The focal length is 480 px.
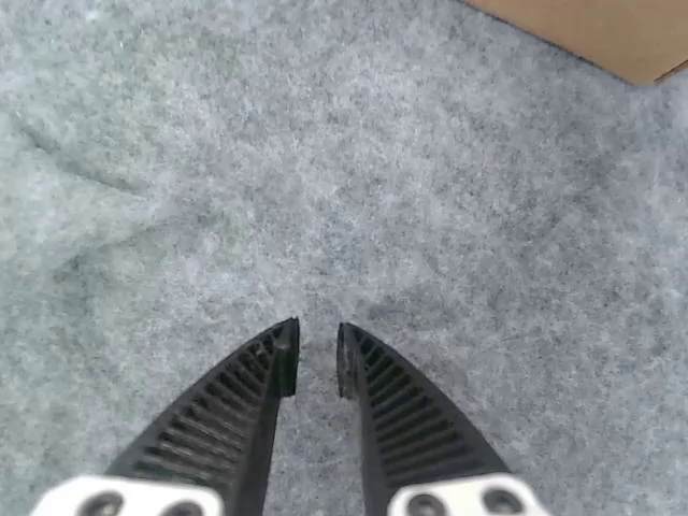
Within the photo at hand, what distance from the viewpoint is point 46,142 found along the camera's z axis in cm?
16.4

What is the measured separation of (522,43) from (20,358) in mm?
210

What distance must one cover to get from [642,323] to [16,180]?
227 millimetres

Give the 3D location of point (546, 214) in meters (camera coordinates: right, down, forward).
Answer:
(0.074, -0.017, 0.186)

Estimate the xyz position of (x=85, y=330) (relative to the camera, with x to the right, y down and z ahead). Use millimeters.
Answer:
(-89, 24, 162)

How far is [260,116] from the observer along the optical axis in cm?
17.5

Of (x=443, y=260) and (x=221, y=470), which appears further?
(x=443, y=260)

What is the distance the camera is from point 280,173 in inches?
6.85

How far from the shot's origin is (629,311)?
7.31 inches

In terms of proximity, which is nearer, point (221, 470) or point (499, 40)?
point (221, 470)

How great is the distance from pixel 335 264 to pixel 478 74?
0.299 feet

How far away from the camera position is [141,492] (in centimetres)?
7.2

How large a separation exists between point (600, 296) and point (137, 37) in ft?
0.64

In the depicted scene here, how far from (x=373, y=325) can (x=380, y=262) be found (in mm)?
23

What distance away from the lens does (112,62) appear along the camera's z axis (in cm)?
17.2

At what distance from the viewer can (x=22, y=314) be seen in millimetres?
156

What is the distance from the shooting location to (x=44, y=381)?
156mm

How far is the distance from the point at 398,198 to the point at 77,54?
0.408 ft

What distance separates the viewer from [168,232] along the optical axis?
0.17 m

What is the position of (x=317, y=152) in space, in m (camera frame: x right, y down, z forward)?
(-0.013, -0.039, 0.176)
